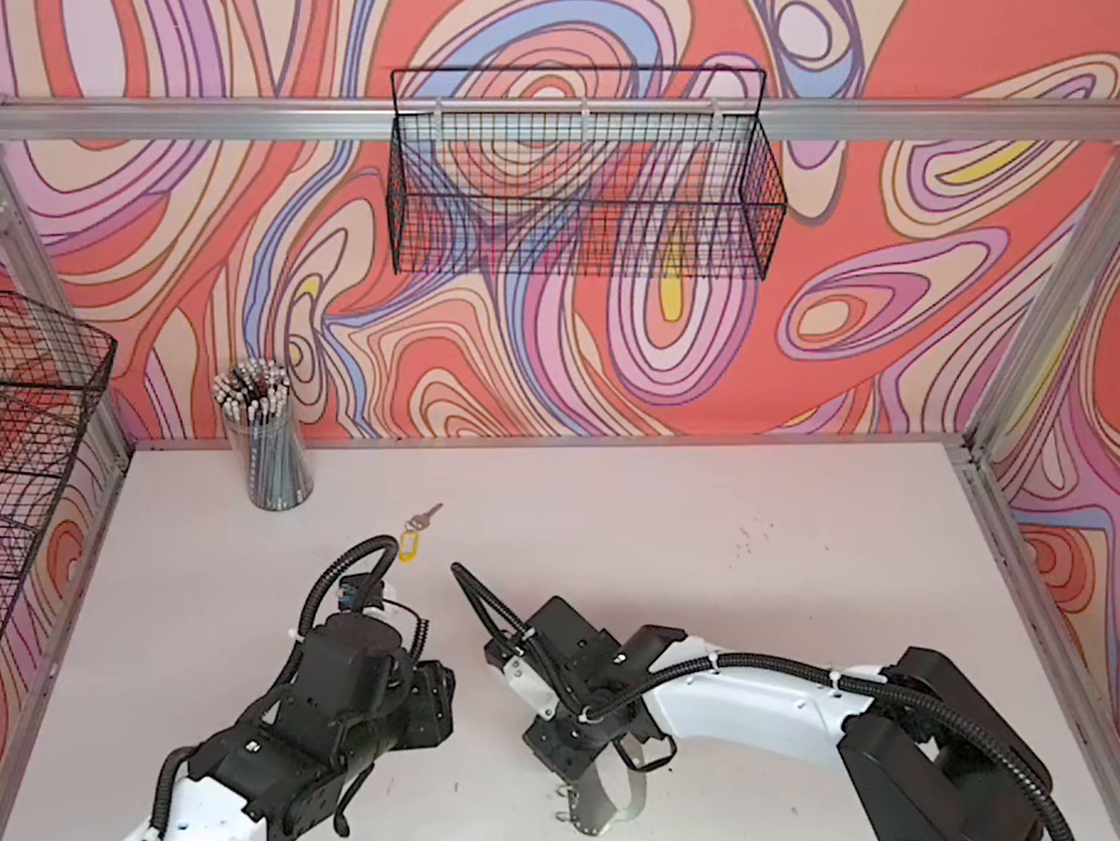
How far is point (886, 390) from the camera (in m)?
1.24
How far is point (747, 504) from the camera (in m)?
1.18
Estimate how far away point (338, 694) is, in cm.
61.0
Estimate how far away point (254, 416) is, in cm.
103.4
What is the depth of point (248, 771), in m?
0.57
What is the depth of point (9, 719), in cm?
100.7
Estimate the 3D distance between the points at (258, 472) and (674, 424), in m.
0.57
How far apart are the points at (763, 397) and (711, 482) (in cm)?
14.5
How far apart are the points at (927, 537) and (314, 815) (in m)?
0.88
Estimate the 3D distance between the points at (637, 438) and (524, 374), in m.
0.20
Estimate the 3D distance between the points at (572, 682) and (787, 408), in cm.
68.5
